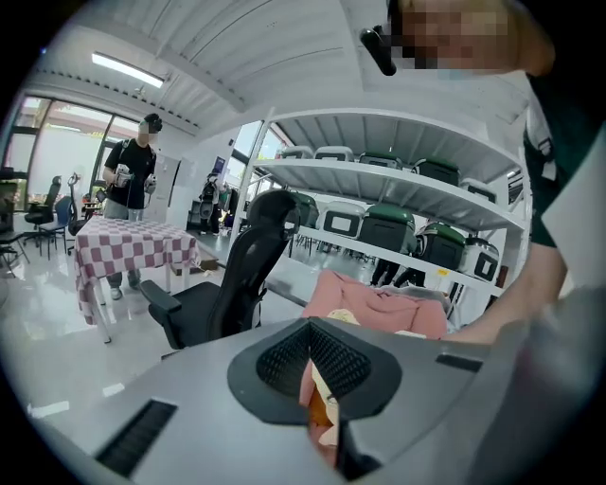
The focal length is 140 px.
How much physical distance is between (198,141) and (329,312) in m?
4.409

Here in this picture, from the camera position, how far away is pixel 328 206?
95.3 cm

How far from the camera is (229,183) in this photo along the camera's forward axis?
3.968m

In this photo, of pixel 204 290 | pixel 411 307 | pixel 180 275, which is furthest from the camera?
pixel 180 275

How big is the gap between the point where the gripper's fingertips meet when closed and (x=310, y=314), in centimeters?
45.1

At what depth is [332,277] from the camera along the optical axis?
641 mm

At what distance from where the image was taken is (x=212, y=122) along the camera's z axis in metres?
2.217

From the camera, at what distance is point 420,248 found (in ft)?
2.234

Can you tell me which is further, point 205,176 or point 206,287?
point 205,176

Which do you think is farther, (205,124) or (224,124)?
(205,124)

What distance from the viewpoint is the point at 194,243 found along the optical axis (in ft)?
3.015

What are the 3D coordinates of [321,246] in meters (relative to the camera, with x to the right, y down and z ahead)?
(0.557, 0.106, 4.841)

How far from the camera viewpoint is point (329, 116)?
802 millimetres

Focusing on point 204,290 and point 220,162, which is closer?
point 204,290

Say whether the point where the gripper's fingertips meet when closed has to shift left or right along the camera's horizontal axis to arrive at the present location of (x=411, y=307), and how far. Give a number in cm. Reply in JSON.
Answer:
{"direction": "right", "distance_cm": 47.6}

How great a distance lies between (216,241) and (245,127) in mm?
3787

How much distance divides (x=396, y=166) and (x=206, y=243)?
3.114 meters

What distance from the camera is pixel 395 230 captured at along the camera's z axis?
2.234 ft

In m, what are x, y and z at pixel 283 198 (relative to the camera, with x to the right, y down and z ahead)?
(-0.079, -0.166, 0.506)

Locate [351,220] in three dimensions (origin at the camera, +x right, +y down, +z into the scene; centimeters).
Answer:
(30.3, -15.3, 89.8)

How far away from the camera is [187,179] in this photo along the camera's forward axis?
2.611m

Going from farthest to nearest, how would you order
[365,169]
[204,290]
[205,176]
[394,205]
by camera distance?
[205,176] > [394,205] > [204,290] > [365,169]

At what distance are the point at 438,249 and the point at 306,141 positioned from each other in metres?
1.383

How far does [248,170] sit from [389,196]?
3.598 feet

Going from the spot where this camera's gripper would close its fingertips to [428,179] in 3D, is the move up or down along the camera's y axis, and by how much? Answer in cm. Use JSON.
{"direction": "up", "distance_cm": 37.3}

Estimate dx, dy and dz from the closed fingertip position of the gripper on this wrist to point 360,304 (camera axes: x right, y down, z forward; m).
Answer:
(0.233, 0.213, 0.466)

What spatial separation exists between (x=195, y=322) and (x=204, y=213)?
3.515 metres
